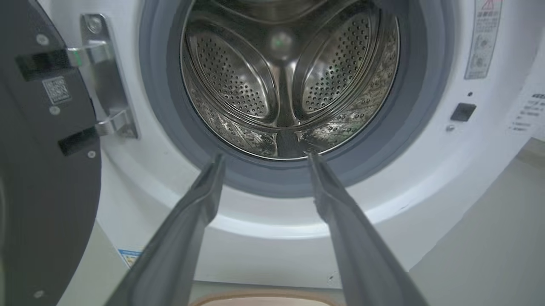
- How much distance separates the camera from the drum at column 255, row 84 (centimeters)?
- That's 63.2 cm.
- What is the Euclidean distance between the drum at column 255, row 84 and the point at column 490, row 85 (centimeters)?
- I get 51.8 cm.
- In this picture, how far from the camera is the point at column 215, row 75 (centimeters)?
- Its depth is about 63.0 cm.
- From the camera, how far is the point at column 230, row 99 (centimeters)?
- It's roughly 66.9 cm from the lens.
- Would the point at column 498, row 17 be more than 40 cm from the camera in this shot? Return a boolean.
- false
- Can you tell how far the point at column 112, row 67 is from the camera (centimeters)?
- Approximately 22.3 cm.
